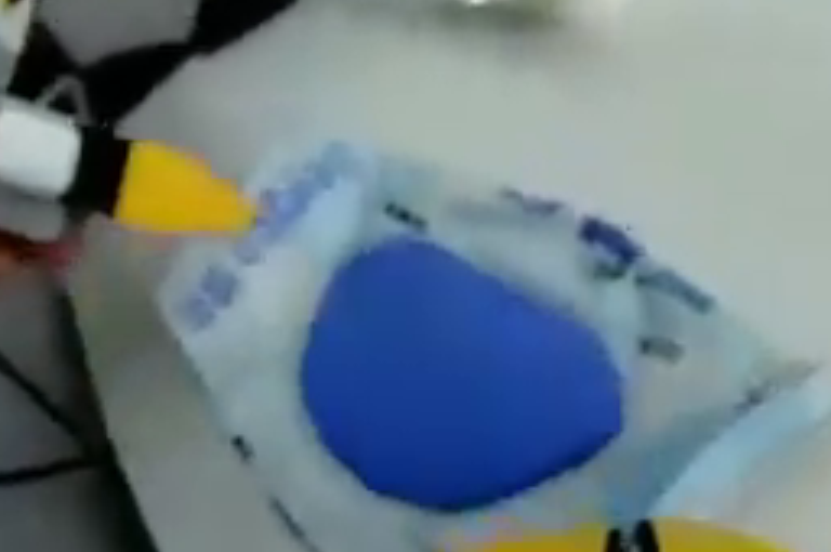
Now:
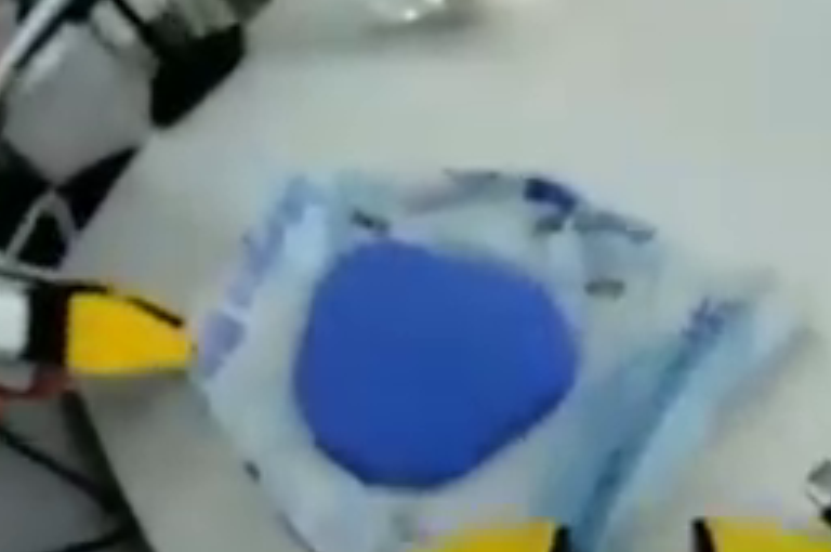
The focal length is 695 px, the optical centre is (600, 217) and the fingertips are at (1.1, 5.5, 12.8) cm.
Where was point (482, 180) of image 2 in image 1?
[539, 207]
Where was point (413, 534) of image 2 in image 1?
out of view
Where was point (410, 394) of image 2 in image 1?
[434, 417]
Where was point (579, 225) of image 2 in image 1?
[638, 279]
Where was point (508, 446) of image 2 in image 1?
[539, 486]
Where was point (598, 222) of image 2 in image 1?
[658, 279]
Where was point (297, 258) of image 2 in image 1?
[319, 230]
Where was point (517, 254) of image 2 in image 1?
[567, 292]
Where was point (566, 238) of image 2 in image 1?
[624, 289]
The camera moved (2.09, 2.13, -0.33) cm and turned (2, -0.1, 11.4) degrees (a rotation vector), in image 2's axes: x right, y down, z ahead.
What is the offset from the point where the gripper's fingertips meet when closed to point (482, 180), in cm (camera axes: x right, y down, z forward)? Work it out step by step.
Same point in image 1: (539, 207)
Lens distortion: small
Without the rotation = (539, 207) rotated by (-2, 0.1, -11.4) degrees = (542, 243)
Shift in y = 243 − 180 = 63 px
Pixels from centre = 243 − 217 = 26 px
Depth = (focal length × move down − pixels from centre × move ahead) / shift = (695 × 2.13 − 26 × (-0.33)) / 63 = (1480.35 − (-8.58)) / 63 = 1488.93 / 63 = 23.6 cm
Right of the camera = (x − centre x) × depth / focal length = (482 − 600) × 23.6 / 695 = -4.0 cm
Down from the camera = (y − centre y) × depth / focal length = (180 − 217) × 23.6 / 695 = -1.3 cm
From the fingertips = (right, down, depth) − fingertips = (-4.0, -1.3, 23.6) − (1.1, 5.5, 12.8) = (-5.1, -6.8, 10.8) cm
Between the fingers? no
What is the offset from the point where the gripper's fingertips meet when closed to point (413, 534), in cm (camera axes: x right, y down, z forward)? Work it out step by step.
Same point in image 1: out of view, so can't triangulate
Depth by eye ≈ 16.4 cm
Right of the camera ≈ -4.9 cm
Down from the camera ≈ 8.3 cm
From the fingertips = (right, down, depth) − fingertips = (-4.9, 8.3, 16.4) − (1.1, 5.5, 12.8) = (-6.0, 2.8, 3.6) cm
Between the fingers? no
